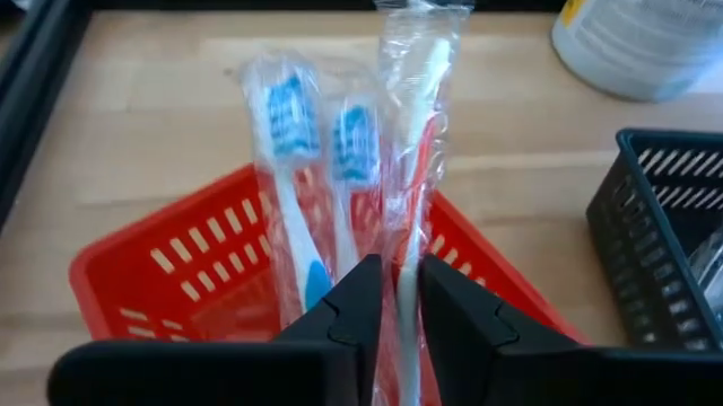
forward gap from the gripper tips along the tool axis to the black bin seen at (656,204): 1.6 inches
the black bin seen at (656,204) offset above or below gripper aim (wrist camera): up: 0.3 inches
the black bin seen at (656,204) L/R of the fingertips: right
